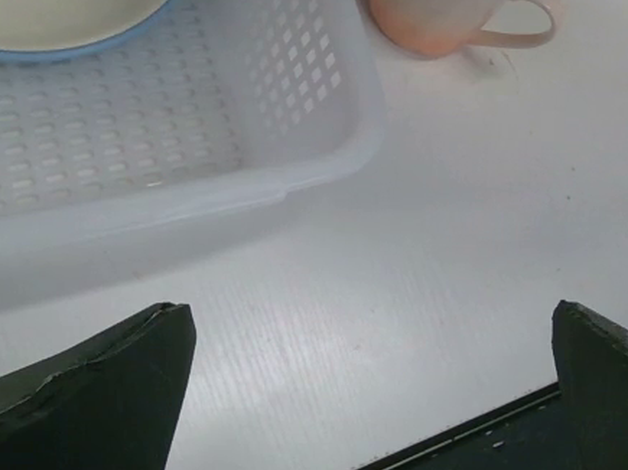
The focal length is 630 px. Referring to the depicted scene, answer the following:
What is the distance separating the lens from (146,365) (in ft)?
0.402

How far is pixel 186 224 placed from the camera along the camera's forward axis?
365 mm

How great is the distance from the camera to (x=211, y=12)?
0.408m

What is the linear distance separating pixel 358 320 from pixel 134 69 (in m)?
0.202

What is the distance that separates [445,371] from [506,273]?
8.3cm

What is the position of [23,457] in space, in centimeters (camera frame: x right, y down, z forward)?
(-3.8, 2.9, 8.3)

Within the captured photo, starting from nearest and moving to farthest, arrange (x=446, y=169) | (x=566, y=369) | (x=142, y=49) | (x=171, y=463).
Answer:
1. (x=566, y=369)
2. (x=171, y=463)
3. (x=142, y=49)
4. (x=446, y=169)

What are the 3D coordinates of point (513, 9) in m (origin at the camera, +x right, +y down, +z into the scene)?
(0.156, -0.181, 0.486)

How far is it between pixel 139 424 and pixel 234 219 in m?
0.259

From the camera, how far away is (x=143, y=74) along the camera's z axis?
38.4 cm

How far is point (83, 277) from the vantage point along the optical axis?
34.3 cm

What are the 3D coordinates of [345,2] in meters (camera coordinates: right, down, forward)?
(0.014, -0.116, 0.310)

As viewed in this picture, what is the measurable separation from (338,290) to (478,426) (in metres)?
0.124

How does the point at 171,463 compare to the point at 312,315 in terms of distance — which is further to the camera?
the point at 312,315

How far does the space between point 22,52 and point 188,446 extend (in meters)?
0.225

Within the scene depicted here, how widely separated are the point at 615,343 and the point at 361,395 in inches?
10.79

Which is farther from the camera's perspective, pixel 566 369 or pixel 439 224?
pixel 439 224

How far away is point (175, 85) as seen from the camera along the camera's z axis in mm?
387

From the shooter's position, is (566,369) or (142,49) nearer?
(566,369)

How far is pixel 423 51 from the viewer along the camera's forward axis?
0.437 m

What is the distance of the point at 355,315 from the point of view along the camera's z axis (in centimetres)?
38.0

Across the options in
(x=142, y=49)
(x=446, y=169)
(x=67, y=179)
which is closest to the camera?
(x=67, y=179)

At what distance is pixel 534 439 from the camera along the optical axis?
391 mm
